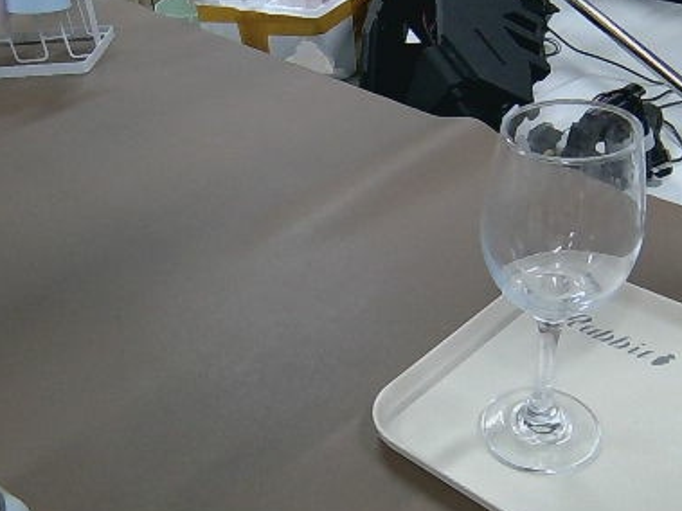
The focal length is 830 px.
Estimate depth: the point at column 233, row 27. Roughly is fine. 1196mm
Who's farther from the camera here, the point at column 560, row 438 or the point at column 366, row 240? the point at column 366, row 240
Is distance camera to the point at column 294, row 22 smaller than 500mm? no
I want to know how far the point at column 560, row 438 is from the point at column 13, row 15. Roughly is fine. 848mm
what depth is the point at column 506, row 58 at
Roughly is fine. 956mm
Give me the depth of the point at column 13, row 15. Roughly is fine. 1020mm
